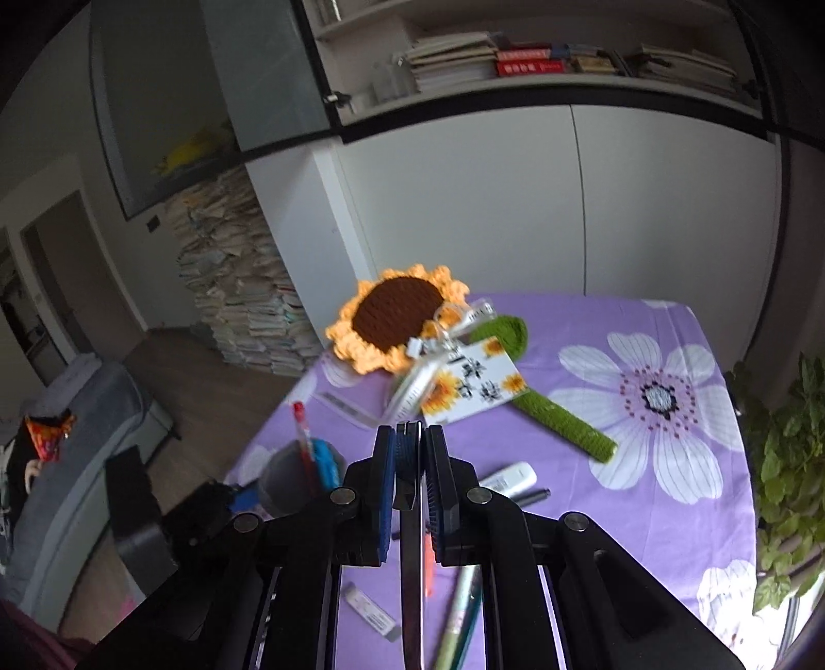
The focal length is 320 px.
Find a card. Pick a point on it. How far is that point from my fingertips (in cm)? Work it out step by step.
Where the fingertips would meet: pixel (413, 440), depth ~ 12.9 cm
Card: pixel (479, 378), depth ~ 32.9 cm
Forward = object depth - fingertip depth = 32.9 - 12.9 = 20.0 cm
Right of the fingertips ~ 7.2 cm
Down from the fingertips ~ -1.0 cm
Total distance = sqrt(forward**2 + right**2 + down**2) = sqrt(20.0**2 + 7.2**2 + (-1.0)**2) = 21.3 cm
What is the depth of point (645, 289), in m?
0.560
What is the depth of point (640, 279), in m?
0.553
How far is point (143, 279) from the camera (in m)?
2.136
